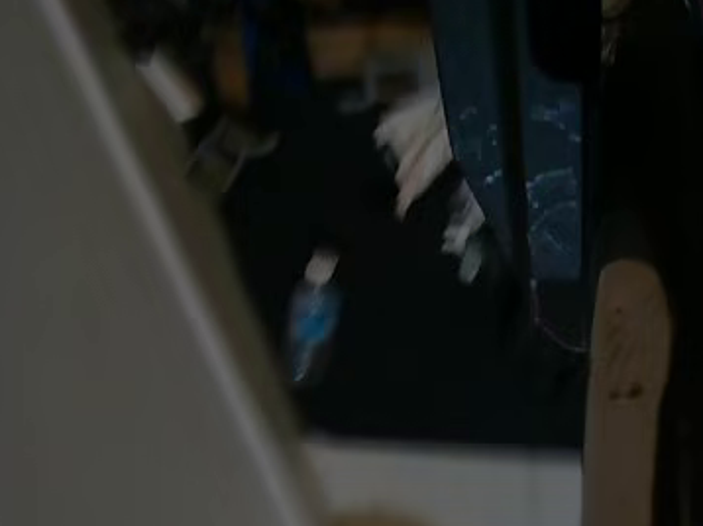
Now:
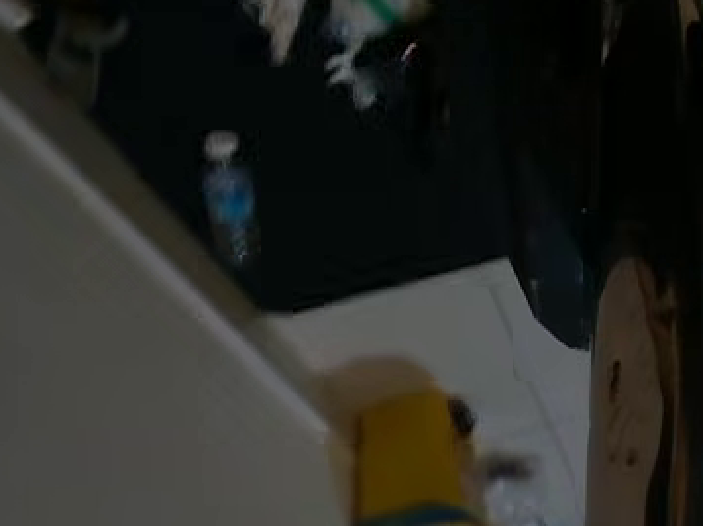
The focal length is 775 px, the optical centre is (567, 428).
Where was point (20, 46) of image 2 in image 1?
[180, 134]
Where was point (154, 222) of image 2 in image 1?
[231, 318]
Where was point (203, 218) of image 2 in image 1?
[280, 330]
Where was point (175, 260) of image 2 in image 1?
[236, 358]
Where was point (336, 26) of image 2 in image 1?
[460, 204]
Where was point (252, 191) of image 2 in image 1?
[334, 319]
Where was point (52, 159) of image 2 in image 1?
[158, 233]
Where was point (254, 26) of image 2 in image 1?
[389, 177]
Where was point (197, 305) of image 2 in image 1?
[238, 406]
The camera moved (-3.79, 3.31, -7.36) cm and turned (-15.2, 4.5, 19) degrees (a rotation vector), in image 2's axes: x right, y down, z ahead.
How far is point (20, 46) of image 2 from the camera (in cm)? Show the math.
Same point in image 1: (180, 134)
Lens distortion: too large to triangulate
Depth ≈ 74.9 cm
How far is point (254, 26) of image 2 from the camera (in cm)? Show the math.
Same point in image 1: (389, 177)
Lens distortion: small
Without the rotation = (389, 177) rotated by (15.2, -4.5, -19) degrees = (177, 14)
Parallax in x = 177 - 254 = -77 px
Pixels from centre = 177 - 567 = -390 px
Depth = (focal length · move right - pixels from centre · move ahead) / parallax = (775 · (-3.79) - (-390) · (-7.36)) / (-77) = (-2937.25 - 2870.4) / (-77) = -5807.65 / (-77) = 75.4 cm
